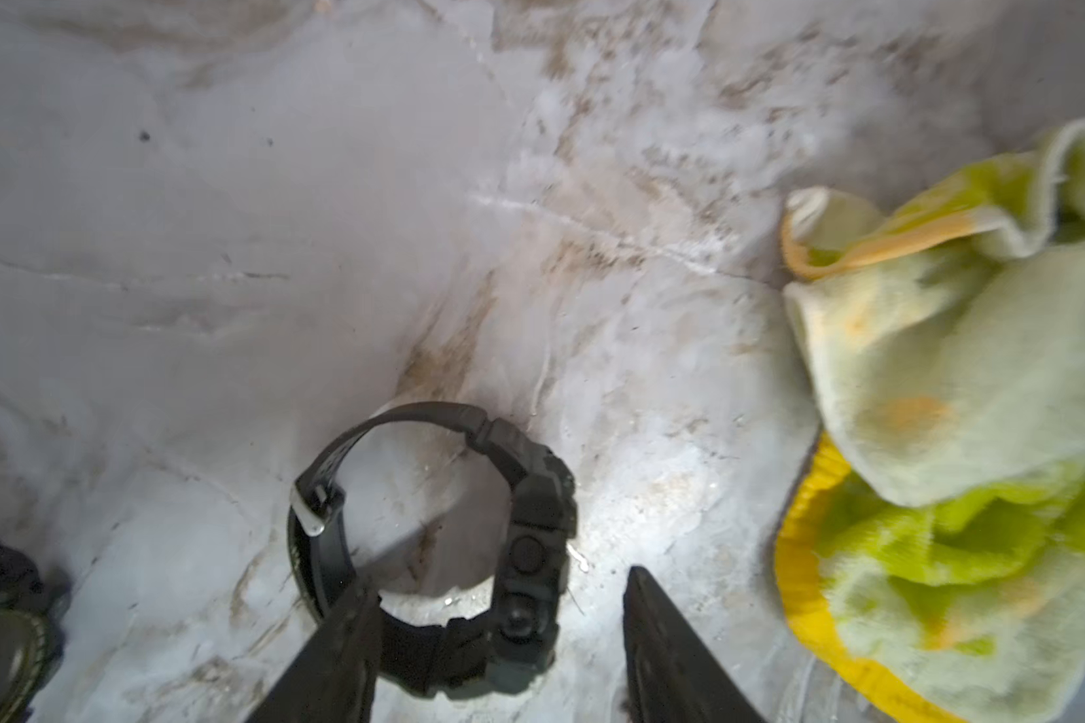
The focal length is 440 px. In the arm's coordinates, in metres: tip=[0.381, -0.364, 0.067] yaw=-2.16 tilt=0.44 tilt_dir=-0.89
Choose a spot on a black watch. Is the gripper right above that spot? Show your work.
Black watch: pixel (527, 549)
Spot straight below the gripper: (490, 586)
Error right in the image ≈ 0.008 m
Error up in the image ≈ 0.008 m
Image right, in the arm's axes = (cos(yaw), sin(yaw)) = (cos(-2.16), sin(-2.16)) = (-0.556, -0.831)
Image up, in the arm's axes = (-sin(yaw), cos(yaw)) = (0.831, -0.556)
Move = error right · image right + error up · image up = 0.008 · (-0.556, -0.831) + 0.008 · (0.831, -0.556) = (0.002, -0.011) m
Goal = tip + move = (0.381, -0.364) + (0.002, -0.011) = (0.383, -0.375) m
Length of the move = √(0.002² + (-0.011)²) = 0.011 m
Lined up (within 0.02 m)? 0.011 < 0.02, so yes
